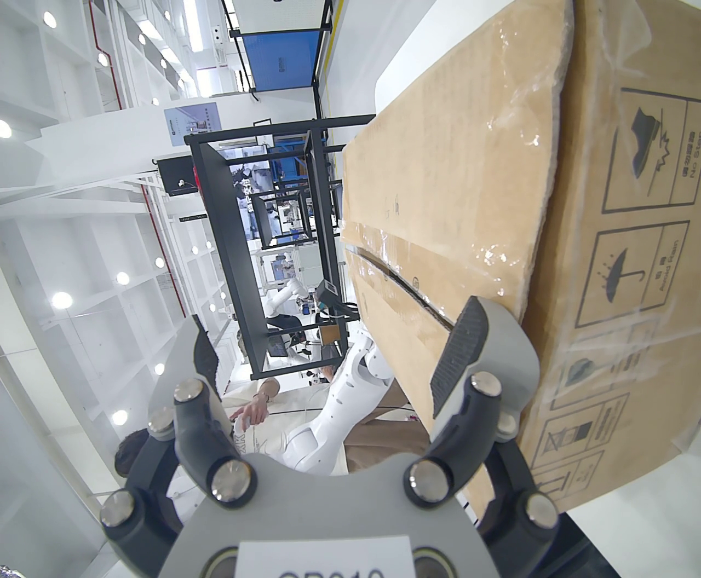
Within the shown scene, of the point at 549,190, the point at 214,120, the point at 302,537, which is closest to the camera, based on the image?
the point at 302,537

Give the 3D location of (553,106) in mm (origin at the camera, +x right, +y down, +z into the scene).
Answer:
(58, -51, 67)

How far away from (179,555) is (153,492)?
0.083 ft

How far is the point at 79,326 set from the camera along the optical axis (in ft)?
10.675

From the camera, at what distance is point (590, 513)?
0.248 m

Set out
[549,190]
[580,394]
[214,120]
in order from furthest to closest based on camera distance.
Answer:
[214,120] → [580,394] → [549,190]

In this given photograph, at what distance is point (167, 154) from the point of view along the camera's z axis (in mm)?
3000

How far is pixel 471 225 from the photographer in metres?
0.106

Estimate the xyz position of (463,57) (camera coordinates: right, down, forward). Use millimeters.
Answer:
(46, -91, 95)

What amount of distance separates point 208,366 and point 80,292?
4.722m

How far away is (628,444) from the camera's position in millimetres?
129

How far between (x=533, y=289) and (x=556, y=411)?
5.6cm

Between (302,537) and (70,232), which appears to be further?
(70,232)

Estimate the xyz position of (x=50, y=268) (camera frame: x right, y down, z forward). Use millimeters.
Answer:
(-3533, -300, 2996)

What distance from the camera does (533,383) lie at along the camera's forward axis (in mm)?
78

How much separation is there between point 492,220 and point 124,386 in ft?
16.383

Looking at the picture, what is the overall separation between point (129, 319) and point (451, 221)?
5190mm

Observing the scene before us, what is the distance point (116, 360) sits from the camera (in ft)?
12.184

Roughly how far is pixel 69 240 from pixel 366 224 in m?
4.759

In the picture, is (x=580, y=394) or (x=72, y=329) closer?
(x=580, y=394)

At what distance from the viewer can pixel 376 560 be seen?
1.73 inches

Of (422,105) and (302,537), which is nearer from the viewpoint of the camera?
(302,537)

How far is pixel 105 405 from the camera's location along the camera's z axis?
11.069 ft
